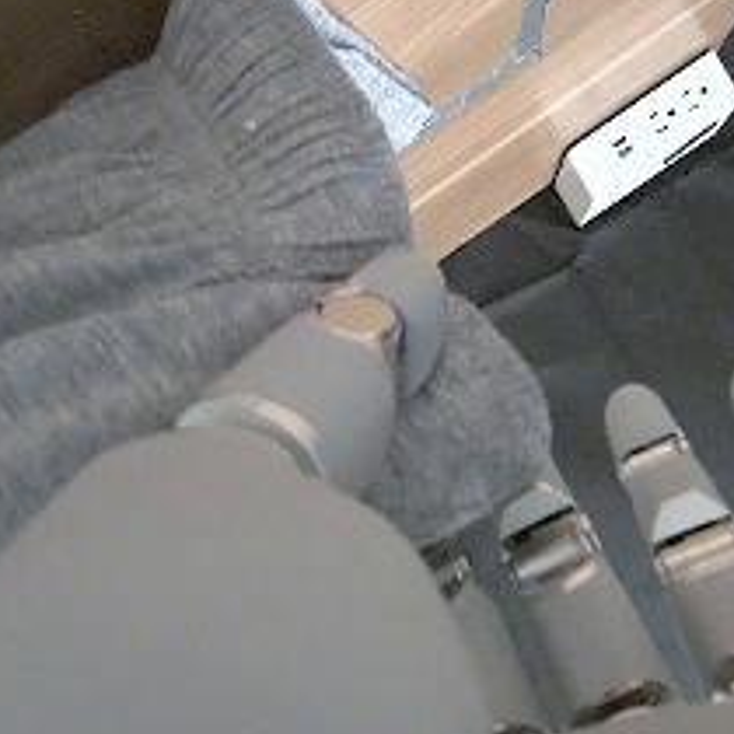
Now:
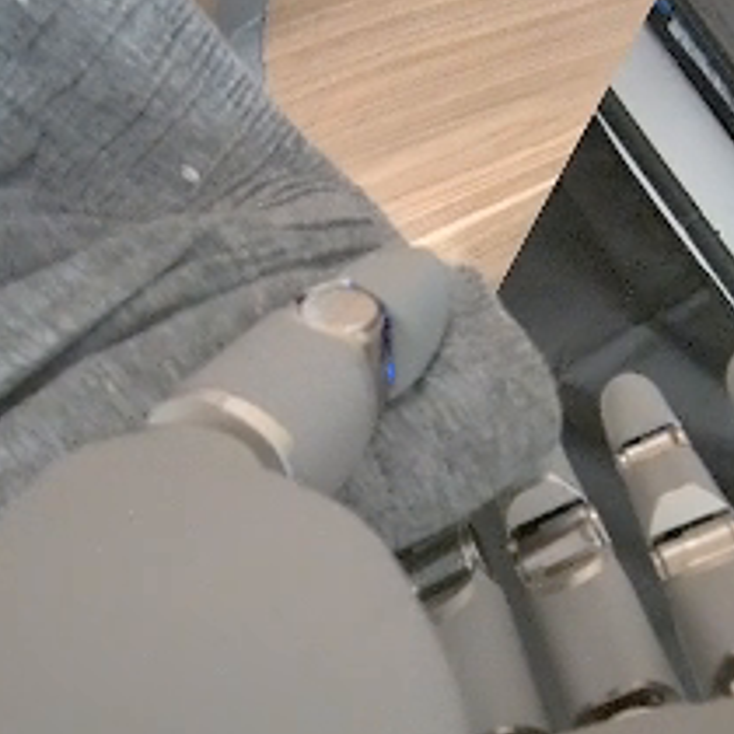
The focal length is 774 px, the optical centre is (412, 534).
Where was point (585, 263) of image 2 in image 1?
out of view
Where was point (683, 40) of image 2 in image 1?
out of view
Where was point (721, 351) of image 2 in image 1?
out of view
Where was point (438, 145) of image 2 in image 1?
out of view
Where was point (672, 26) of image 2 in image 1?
out of view
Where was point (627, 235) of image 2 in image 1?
out of view
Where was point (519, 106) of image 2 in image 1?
out of view
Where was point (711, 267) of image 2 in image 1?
out of view
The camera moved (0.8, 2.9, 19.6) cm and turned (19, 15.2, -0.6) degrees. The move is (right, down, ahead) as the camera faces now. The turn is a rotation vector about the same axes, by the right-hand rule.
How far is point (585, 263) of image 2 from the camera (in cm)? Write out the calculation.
Match in image 1: out of view, so can't triangulate
Estimated depth ≈ 61.2 cm
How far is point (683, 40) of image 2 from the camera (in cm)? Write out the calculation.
Match in image 1: out of view, so can't triangulate
Estimated depth ≈ 151.0 cm
